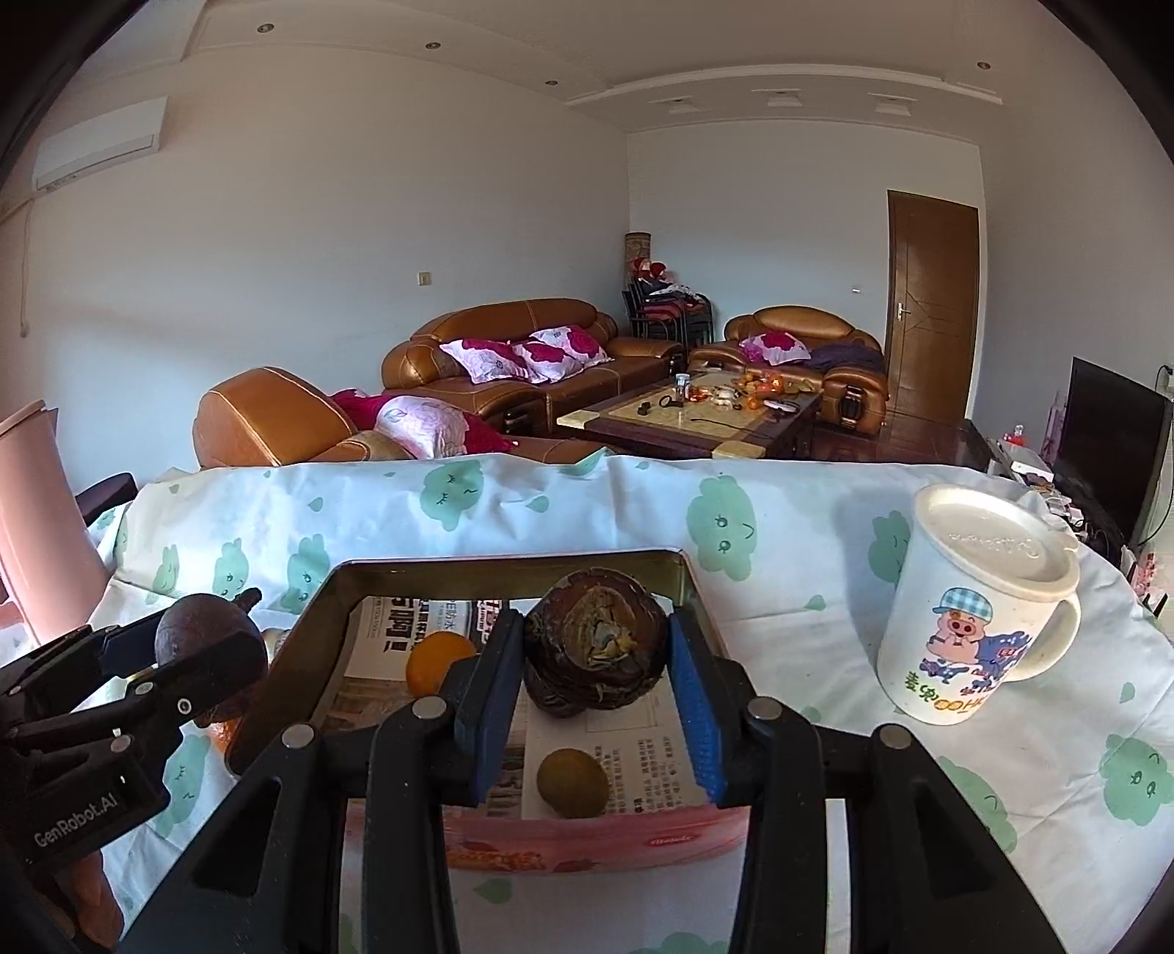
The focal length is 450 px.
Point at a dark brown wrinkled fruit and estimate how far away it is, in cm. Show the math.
Location: (596, 646)
Edges: (525, 642), (668, 642)
Size in pixels = 668 - 525 = 143 px
Actual size ~ 3.6 cm
Depth = focal length * actual size / size in pixels = 450 * 3.6 / 143 = 11.3 cm
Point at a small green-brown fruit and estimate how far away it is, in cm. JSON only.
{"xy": [571, 782], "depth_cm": 14.2}
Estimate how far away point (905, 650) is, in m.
0.170
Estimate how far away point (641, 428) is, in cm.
157.1
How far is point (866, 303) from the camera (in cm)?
316.9
